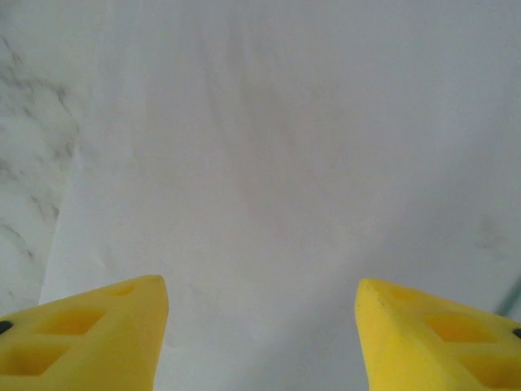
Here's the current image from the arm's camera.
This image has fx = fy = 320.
the white file located at column 277, row 147 forward offset from fingertips along the tool axis (cm):
8.0
the white file located at column 277, row 147 in-plane gripper correction (cm; count right and up as positive):
[0.6, 1.5]
